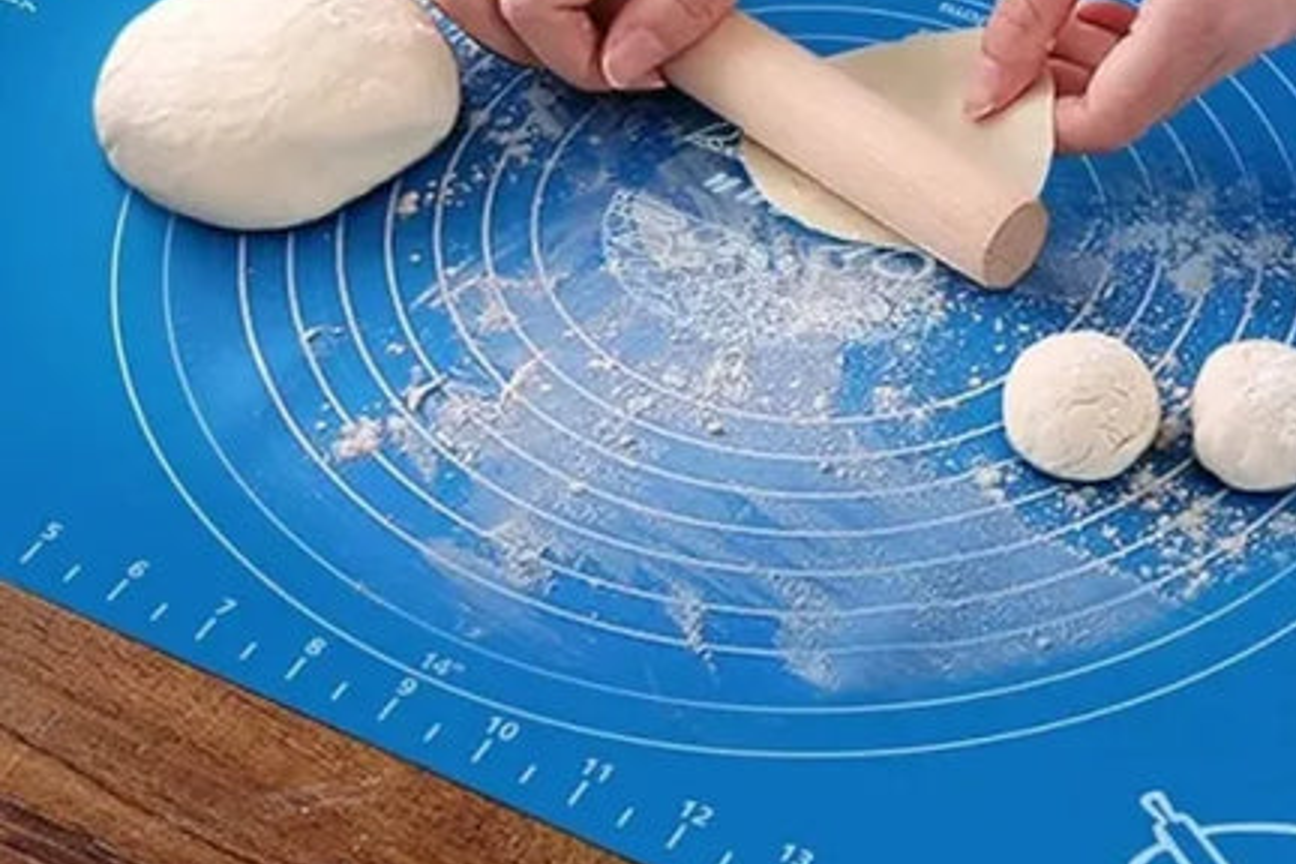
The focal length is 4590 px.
the flattened dough piece camera depth: 117cm.
the wooden rolling pin z-depth: 116cm.
range point <1147, 46> to the wooden rolling pin at pixel <736, 67>: 11cm.
point <511, 478> camera depth: 109cm.
